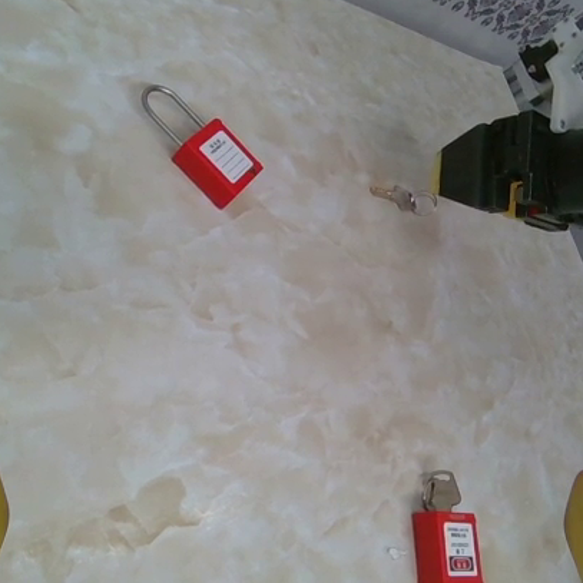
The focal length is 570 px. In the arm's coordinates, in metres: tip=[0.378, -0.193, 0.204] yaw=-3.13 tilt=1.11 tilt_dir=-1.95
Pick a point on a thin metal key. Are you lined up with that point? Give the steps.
Thin metal key: at (407, 202)
Going straight down, the gripper lands at: (2, 561)
Offset right in the picture ~ 0.259 m
Offset up in the picture ~ 0.295 m
Picture right, in the arm's axes = (cos(yaw), sin(yaw)) = (cos(-3.13), sin(-3.13)) = (-1.000, -0.012)
Picture up, in the arm's axes = (-sin(yaw), cos(yaw)) = (0.012, -1.000)
Move = offset right * picture right + offset up * picture up = 0.259 * (-1.000, -0.012) + 0.295 * (0.012, -1.000) = (-0.255, -0.298) m
Target = tip + move = (0.378, -0.193) + (-0.255, -0.298) = (0.123, -0.491) m
Length of the move = sqrt((-0.255)**2 + (-0.298)**2) = 0.392 m
Lined up (within 0.02 m)? 0.392 >= 0.02, so no
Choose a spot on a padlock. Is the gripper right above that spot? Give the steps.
Padlock: at (212, 156)
Going straight down, the gripper lands at: (2, 561)
Offset right in the picture ~ 0.062 m
Offset up in the picture ~ 0.228 m
Picture right, in the arm's axes = (cos(yaw), sin(yaw)) = (cos(-3.13), sin(-3.13)) = (-1.000, -0.012)
Picture up, in the arm's axes = (-sin(yaw), cos(yaw)) = (0.012, -1.000)
Move = offset right * picture right + offset up * picture up = 0.062 * (-1.000, -0.012) + 0.228 * (0.012, -1.000) = (-0.059, -0.229) m
Target = tip + move = (0.378, -0.193) + (-0.059, -0.229) = (0.319, -0.422) m
Length of the move = sqrt((-0.059)**2 + (-0.229)**2) = 0.236 m
Lined up (within 0.02 m)? 0.236 >= 0.02, so no
